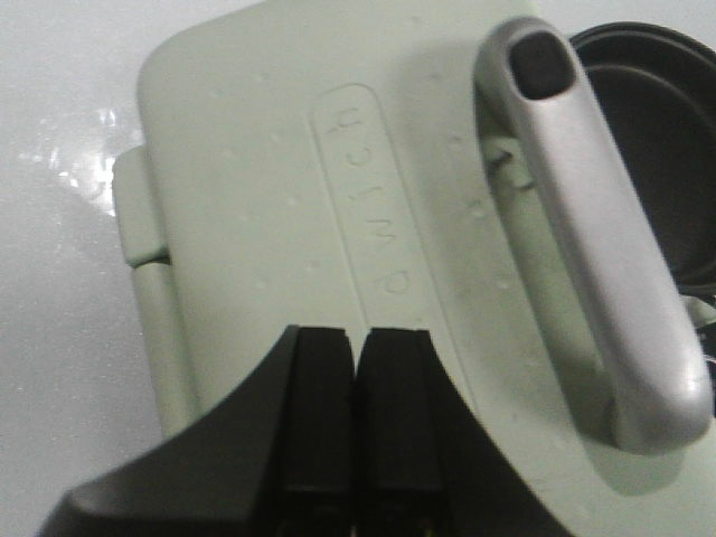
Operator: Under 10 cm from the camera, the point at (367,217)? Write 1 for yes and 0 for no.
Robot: 0
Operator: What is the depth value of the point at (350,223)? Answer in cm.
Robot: 20.9
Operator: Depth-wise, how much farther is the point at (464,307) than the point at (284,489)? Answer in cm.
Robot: 13.4
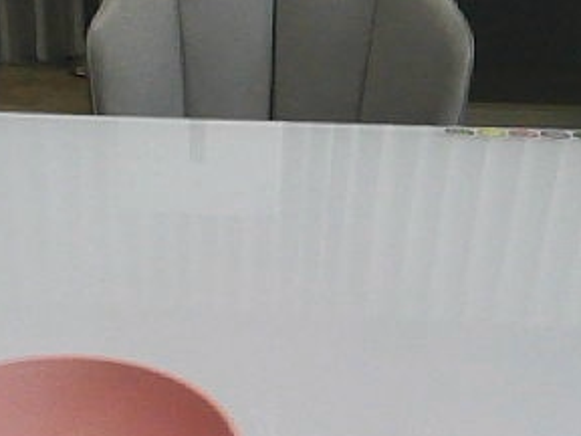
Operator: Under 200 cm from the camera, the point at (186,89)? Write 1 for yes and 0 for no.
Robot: 1
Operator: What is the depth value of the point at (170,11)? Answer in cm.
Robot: 127.3
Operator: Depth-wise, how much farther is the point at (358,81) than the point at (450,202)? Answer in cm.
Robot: 56.5
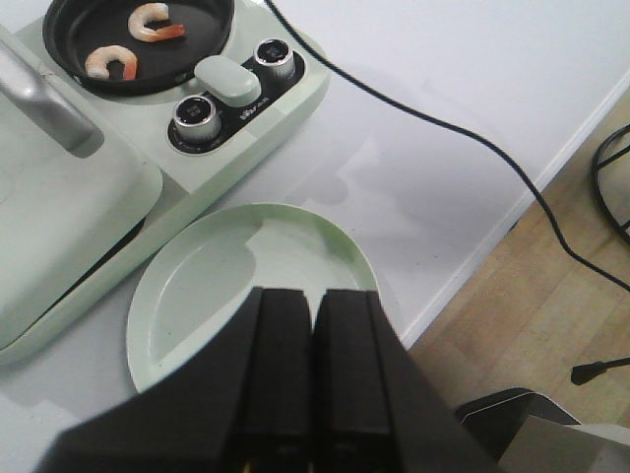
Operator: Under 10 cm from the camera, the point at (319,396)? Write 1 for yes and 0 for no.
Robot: 1
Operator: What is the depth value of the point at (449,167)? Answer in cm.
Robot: 43.0
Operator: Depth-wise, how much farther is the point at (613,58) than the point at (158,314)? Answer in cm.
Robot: 12.0
